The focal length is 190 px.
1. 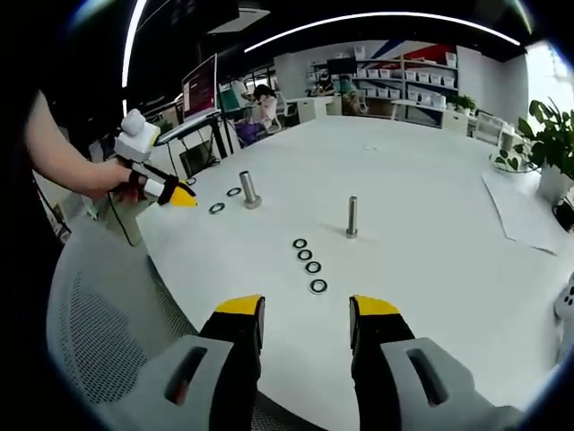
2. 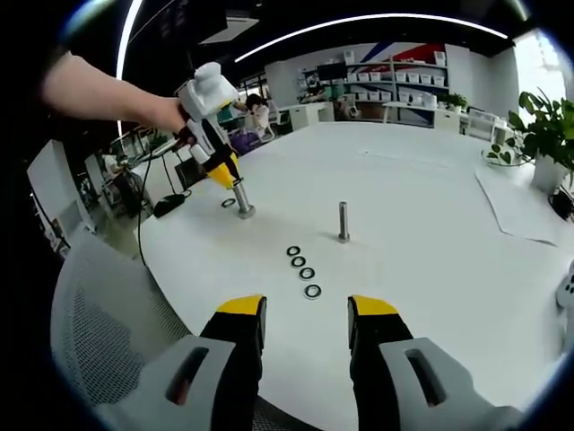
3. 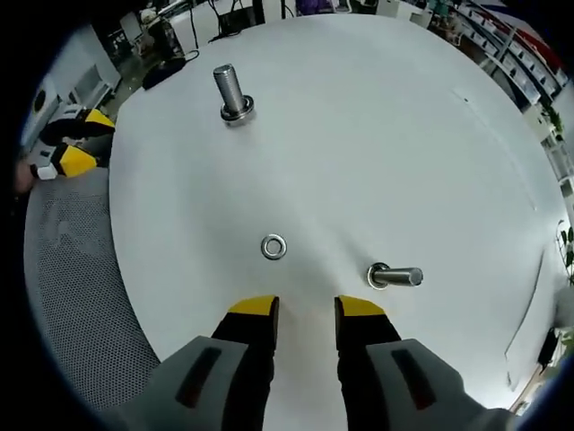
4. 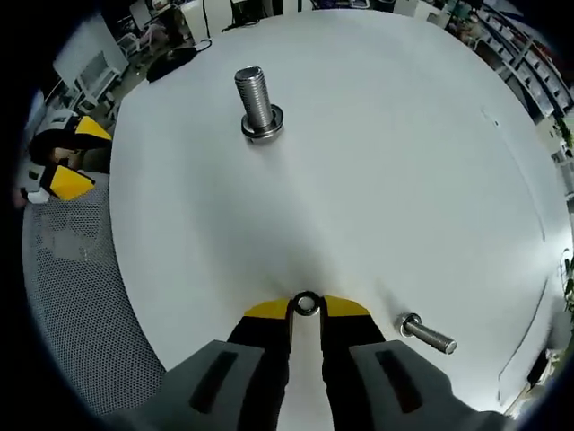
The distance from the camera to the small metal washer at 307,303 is 12.4 cm.
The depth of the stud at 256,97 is 11.3 cm.
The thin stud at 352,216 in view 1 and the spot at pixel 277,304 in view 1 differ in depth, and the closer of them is the spot at pixel 277,304 in view 1.
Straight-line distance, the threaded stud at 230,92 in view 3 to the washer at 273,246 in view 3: 14.5 cm.
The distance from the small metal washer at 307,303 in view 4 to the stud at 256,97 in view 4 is 15.1 cm.
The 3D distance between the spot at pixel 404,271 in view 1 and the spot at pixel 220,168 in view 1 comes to 58.4 cm.
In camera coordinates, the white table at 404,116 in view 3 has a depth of 17.9 cm.
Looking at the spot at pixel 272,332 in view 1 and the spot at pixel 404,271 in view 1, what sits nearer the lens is the spot at pixel 272,332 in view 1.
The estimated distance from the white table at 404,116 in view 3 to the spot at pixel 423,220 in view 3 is 12.9 cm.
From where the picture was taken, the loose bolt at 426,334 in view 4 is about 7.7 cm away.
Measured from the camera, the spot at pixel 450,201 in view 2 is 27.9 cm away.
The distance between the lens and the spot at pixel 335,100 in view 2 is 339.0 cm.
